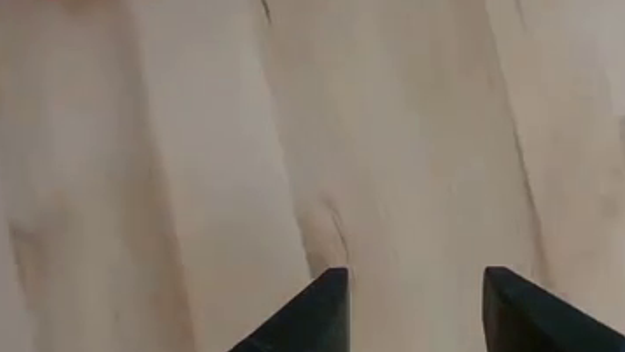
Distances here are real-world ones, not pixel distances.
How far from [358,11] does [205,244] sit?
0.103 metres

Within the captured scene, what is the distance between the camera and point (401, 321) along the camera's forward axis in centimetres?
20.4

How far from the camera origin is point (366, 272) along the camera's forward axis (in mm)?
205

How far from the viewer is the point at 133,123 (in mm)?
201

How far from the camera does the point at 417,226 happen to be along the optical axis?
20.9cm

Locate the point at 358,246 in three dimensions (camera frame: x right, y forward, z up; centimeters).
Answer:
(1.7, 20.5, -2.5)

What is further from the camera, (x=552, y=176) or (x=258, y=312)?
(x=552, y=176)

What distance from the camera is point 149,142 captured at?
20.0cm

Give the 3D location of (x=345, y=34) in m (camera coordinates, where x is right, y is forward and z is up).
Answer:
(0.013, 0.214, 0.053)

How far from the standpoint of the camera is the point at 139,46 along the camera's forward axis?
204 millimetres

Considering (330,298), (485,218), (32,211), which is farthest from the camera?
(485,218)

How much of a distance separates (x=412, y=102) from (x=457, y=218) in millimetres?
47

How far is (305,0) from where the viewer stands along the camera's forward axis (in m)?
0.214

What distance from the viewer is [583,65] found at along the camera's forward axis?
227mm

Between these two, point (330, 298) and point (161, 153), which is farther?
point (161, 153)

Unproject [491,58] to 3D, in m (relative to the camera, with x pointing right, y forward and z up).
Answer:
(0.071, 0.221, 0.046)

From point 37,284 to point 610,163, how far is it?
21.7cm

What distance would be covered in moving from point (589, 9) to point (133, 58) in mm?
181

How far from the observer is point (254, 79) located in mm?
208

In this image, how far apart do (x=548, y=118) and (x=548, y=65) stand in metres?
0.022

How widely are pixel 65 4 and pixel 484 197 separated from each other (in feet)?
0.537

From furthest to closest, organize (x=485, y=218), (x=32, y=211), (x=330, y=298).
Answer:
(x=485, y=218) → (x=32, y=211) → (x=330, y=298)
